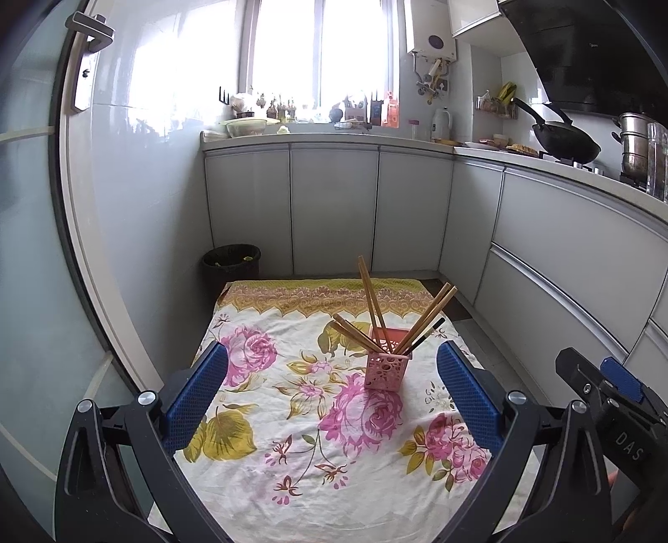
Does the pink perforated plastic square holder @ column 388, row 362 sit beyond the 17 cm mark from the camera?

Yes.

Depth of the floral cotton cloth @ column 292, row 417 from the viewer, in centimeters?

38.4 cm.

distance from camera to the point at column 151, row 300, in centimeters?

60.3 cm.

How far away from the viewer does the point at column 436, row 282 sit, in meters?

1.393 m.

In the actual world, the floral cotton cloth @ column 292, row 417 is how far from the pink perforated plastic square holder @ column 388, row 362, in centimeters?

18.9 cm.

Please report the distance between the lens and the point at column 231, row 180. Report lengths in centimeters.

104.4 cm.

